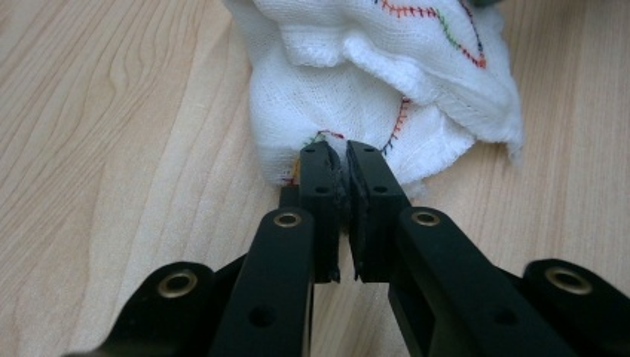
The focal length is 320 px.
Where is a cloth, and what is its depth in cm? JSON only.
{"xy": [381, 72], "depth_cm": 8.9}
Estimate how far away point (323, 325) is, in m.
0.108
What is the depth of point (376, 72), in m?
0.089
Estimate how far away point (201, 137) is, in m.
0.135
